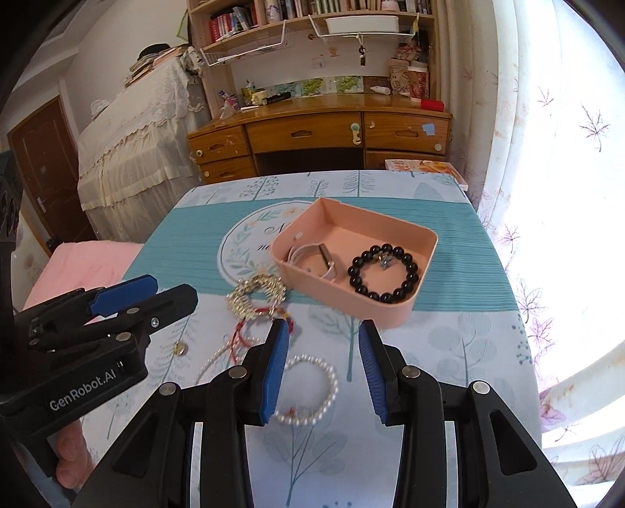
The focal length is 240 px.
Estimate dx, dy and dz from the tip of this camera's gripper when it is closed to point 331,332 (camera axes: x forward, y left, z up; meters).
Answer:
(0.121, -0.009, -0.032)

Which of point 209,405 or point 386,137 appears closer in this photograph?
point 209,405

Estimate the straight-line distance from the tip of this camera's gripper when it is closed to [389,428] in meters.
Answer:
0.13

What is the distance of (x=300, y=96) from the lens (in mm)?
1154

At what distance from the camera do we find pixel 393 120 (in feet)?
2.43

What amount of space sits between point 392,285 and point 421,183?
27.1cm

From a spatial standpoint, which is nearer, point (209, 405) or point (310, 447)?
point (209, 405)

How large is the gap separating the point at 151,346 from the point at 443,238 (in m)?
0.45

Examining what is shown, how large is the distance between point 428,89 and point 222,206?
100.6cm

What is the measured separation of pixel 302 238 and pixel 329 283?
116 mm

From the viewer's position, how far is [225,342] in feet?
0.84

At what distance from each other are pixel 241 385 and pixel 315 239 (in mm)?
293

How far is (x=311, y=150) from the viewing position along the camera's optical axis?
915 mm

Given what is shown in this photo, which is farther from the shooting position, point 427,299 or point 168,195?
point 168,195

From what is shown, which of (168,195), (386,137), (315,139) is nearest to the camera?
(386,137)

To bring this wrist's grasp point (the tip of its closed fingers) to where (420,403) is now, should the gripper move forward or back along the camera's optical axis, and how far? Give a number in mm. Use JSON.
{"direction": "back", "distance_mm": 70}

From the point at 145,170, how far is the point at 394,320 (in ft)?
4.62

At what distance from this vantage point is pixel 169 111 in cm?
87.1

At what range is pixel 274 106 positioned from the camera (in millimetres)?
985

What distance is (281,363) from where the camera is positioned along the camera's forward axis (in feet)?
0.30

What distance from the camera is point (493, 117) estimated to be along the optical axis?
45.7cm

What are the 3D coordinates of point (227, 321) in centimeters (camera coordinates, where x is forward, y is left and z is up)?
(27.5, 11.5, -6.5)

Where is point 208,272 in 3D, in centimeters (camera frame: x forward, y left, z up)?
(33.9, 17.3, -0.5)

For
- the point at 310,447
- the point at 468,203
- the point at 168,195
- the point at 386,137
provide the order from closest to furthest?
the point at 310,447
the point at 468,203
the point at 386,137
the point at 168,195

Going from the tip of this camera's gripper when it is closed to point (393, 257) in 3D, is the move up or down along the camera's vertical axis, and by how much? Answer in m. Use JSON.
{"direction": "up", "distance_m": 0.052}

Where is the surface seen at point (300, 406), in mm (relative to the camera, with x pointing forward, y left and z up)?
(200, 20, -130)

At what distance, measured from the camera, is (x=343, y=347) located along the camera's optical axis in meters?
0.24
